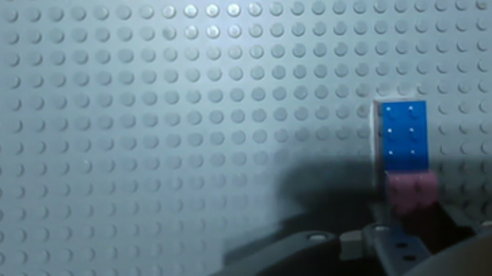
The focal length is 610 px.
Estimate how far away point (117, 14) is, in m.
0.226
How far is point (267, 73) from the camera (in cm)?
23.1
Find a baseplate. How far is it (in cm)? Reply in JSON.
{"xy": [121, 100], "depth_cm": 22.6}
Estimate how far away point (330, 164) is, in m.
0.232
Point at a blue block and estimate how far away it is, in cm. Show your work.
Position in the image: (404, 114)
Edges: (382, 137), (425, 135)
Size in pixels = sqrt((425 - 382)^2 + (137 - 135)^2) = 43 px
Physical size ≈ 1.5 cm
Distance = focal length * physical size / size in pixels = 610 * 1.5 / 43 = 21.3 cm
